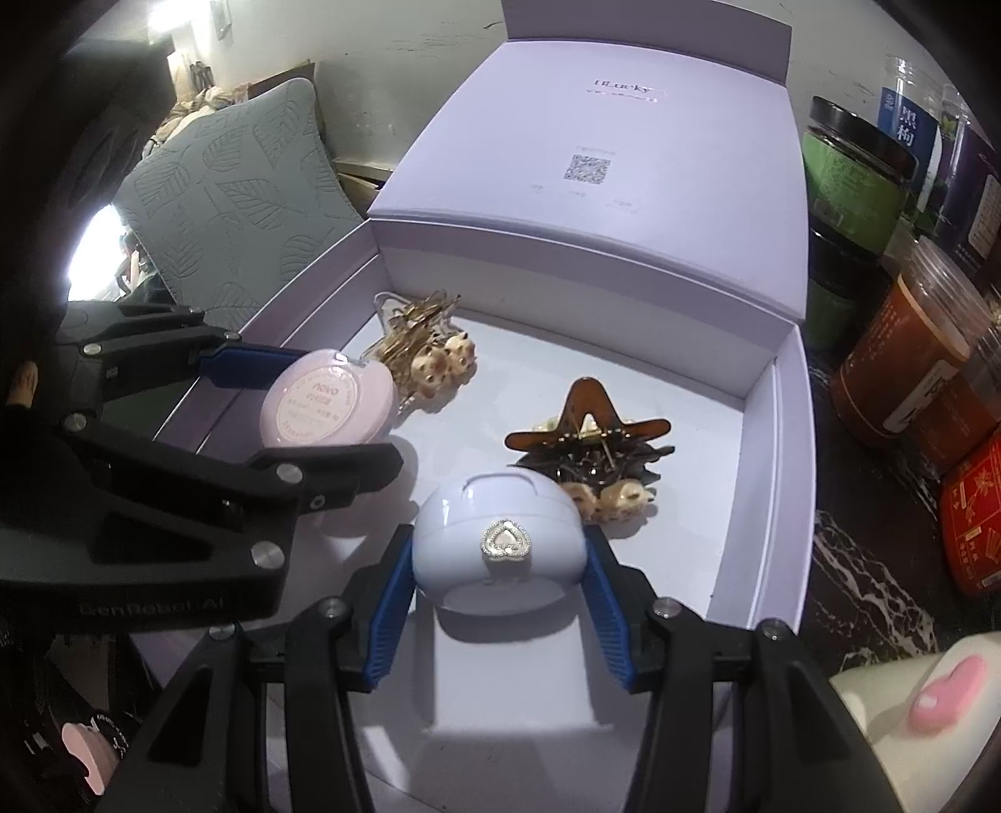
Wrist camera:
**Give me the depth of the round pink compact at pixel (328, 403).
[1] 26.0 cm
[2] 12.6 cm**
2

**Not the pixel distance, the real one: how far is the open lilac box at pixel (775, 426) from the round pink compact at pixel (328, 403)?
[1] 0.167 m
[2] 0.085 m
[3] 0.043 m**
1

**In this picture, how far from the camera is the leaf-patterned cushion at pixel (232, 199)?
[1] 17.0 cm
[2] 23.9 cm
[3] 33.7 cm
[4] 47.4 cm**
4

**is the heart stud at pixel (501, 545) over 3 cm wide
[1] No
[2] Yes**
1

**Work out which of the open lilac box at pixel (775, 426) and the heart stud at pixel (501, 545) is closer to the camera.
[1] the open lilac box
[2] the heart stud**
2

